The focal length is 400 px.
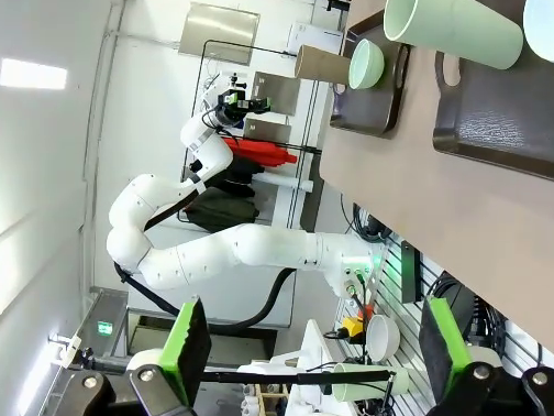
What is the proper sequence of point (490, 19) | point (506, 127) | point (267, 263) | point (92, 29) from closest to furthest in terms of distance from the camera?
point (490, 19), point (506, 127), point (267, 263), point (92, 29)

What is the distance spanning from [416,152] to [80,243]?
13.986ft

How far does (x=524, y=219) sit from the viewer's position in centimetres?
38.1

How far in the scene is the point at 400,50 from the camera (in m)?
0.711

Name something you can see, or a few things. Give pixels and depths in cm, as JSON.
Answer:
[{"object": "green cup", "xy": [452, 22], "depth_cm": 36.2}]

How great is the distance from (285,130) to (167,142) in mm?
1414

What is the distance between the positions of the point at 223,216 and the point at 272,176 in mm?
775

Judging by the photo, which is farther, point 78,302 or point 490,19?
point 78,302

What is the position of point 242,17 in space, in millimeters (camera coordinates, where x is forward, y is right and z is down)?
(4344, -440, -2243)

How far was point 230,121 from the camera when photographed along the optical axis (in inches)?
43.59

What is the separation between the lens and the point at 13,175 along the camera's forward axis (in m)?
2.575

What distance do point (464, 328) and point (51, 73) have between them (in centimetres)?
347.9

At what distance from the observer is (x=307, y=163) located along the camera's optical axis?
4759mm

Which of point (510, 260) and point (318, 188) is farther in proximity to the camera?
point (318, 188)

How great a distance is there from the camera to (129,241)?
1.033 meters

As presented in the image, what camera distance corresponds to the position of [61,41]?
115.58 inches

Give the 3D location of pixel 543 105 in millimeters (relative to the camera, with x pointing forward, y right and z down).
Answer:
(355, 288, -111)

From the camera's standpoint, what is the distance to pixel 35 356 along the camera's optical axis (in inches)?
117.69
